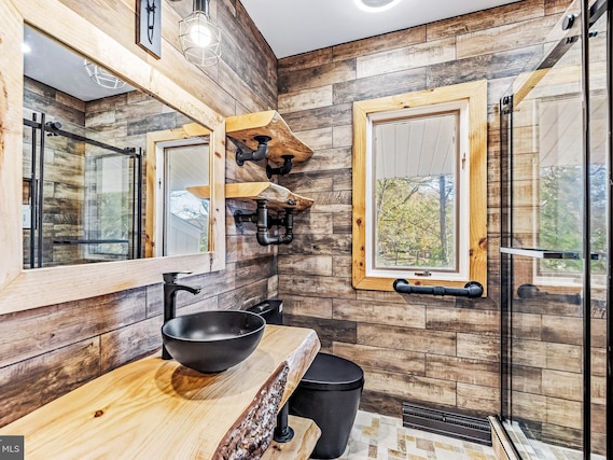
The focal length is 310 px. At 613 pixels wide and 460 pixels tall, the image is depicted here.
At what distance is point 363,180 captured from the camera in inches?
81.8

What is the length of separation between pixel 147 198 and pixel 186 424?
75 cm

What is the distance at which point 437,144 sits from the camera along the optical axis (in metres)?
2.06

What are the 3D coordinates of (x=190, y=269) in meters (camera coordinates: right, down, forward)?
(-0.50, 0.17, 1.29)

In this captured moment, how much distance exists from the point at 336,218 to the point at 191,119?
1.17 m

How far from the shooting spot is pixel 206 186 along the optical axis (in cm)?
141

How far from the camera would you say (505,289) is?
1.82m

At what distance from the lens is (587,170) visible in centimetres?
128

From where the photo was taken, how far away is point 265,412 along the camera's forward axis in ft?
2.77

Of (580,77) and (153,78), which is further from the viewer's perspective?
(580,77)

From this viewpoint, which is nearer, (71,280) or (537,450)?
(71,280)

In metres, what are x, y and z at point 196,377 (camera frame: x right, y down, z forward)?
(-0.33, 0.44, 0.90)

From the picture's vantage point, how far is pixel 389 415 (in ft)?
6.58

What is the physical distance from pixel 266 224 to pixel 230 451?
1.22 m

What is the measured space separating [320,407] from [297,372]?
0.58 m

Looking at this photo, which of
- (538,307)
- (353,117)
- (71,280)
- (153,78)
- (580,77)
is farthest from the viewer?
(353,117)

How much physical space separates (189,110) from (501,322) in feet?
6.64

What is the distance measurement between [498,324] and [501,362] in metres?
0.21

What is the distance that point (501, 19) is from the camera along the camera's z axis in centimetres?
187

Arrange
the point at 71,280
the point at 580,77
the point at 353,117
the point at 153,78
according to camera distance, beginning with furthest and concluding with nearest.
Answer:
the point at 353,117
the point at 580,77
the point at 153,78
the point at 71,280

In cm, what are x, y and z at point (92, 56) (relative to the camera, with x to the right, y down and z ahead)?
(-63, -51, 87)

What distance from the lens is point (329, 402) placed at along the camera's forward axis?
1.54 meters

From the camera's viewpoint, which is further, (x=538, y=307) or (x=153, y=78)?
(x=538, y=307)
